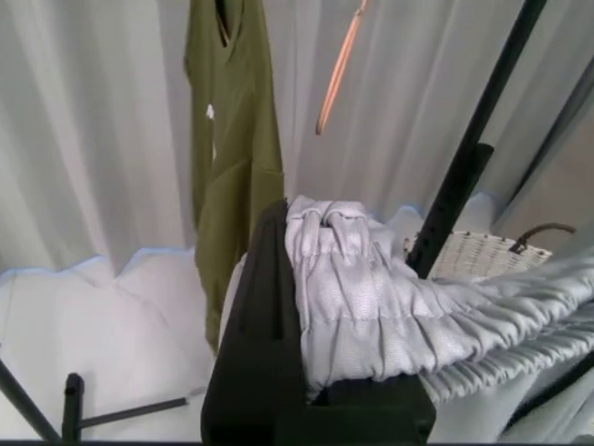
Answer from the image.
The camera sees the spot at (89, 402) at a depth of 92 centimeters.
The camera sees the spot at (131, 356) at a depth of 102 centimeters.
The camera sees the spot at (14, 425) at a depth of 85 centimeters.
